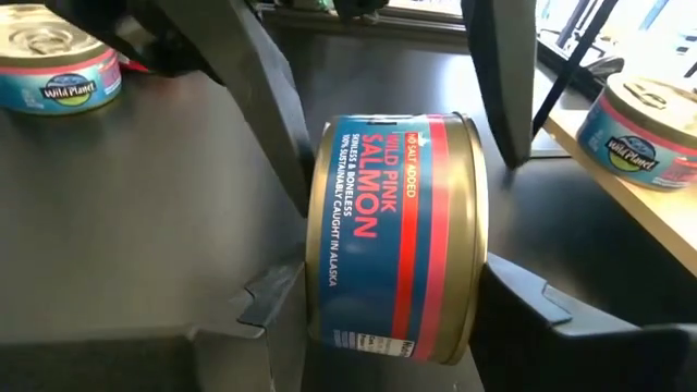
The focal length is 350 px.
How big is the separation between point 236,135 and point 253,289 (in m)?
0.216

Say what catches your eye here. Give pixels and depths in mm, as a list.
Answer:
- round blue-and-red-labelled metal salmon tin [394,233]: 84 mm

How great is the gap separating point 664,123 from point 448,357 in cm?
21.2

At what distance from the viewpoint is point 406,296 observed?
85 mm

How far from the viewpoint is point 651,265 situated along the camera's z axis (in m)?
0.246

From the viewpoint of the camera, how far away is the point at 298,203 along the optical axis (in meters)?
0.102

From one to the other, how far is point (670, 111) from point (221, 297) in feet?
0.949

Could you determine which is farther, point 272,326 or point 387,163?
point 387,163

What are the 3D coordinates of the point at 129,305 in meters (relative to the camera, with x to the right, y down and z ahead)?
(-0.105, 0.050, 0.163)

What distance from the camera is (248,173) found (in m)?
0.240

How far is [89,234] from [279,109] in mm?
153

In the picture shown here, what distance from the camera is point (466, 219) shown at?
83 mm

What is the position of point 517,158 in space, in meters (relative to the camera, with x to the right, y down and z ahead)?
(0.043, -0.010, 0.095)

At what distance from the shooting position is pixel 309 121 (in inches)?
11.75

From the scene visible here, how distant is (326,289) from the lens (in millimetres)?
88

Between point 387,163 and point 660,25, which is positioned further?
point 660,25

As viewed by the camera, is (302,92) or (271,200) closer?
(271,200)

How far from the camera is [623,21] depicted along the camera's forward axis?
287.8 centimetres
